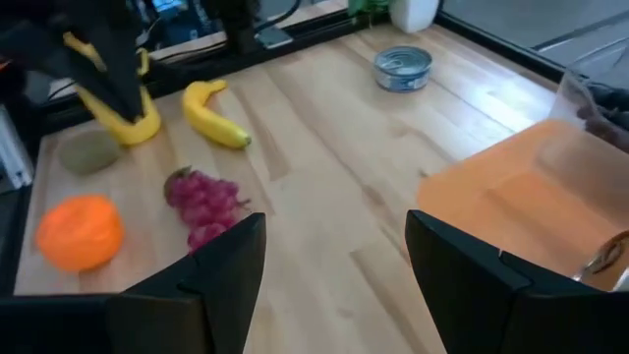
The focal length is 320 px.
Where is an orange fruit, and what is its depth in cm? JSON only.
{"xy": [82, 230], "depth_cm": 30.0}
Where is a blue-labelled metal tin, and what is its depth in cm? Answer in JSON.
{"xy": [403, 63], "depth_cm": 48.5}
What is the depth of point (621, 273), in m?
0.21
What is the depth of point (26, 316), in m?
0.03
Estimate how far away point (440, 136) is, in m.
0.41
